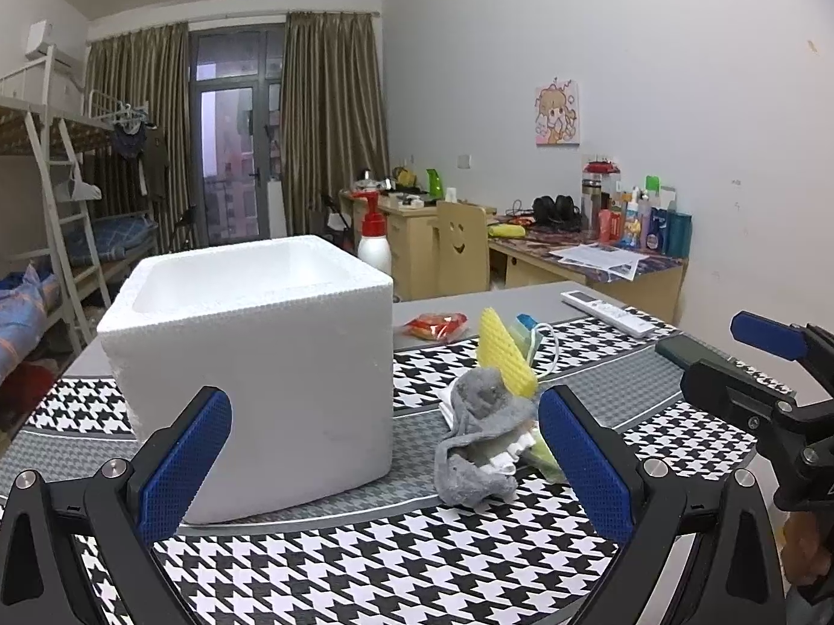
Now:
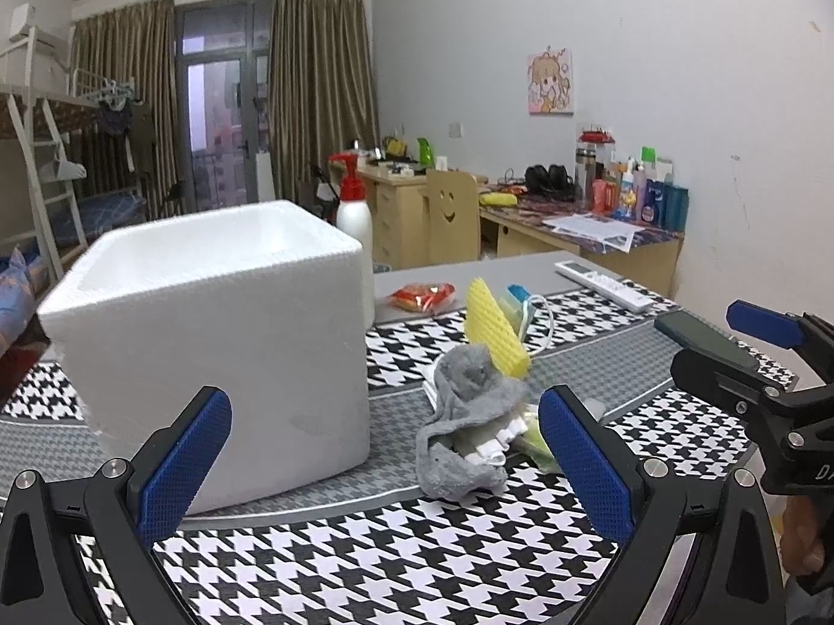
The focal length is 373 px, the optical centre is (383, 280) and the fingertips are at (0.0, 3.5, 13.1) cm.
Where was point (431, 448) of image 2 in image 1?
[450, 458]
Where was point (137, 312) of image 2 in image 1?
[194, 334]
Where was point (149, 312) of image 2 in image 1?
[204, 334]
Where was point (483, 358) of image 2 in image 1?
[495, 380]
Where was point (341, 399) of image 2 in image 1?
[370, 414]
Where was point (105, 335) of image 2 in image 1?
[163, 353]
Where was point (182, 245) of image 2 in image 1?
[220, 273]
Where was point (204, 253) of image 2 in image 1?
[242, 282]
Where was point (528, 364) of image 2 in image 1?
[535, 386]
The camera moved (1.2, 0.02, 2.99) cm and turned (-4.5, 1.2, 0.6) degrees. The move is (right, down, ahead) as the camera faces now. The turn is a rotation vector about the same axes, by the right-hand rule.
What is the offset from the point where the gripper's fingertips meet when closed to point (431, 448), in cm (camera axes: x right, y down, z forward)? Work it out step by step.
Match in image 1: (450, 458)
Lens distortion: too large to triangulate
Estimated depth ≈ 20.6 cm
Right of the camera ≈ 2.9 cm
Down from the camera ≈ 10.0 cm
Offset = (right, down, depth) - fingertips = (2.9, 10.0, 20.6) - (0.0, 3.5, 13.1) = (2.9, 6.5, 7.5) cm
If I closed now, would that point be between the fingertips? no
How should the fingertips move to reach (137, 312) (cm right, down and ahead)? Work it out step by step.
Match in image 1: (194, 334)
Lens distortion: too large to triangulate
Estimated depth ≈ 14.0 cm
Right of the camera ≈ -11.0 cm
Down from the camera ≈ 1.4 cm
Offset = (right, down, depth) - fingertips = (-11.0, 1.4, 14.0) - (0.0, 3.5, 13.1) = (-11.0, -2.1, 0.9) cm
If I closed now, would that point be between the fingertips? no
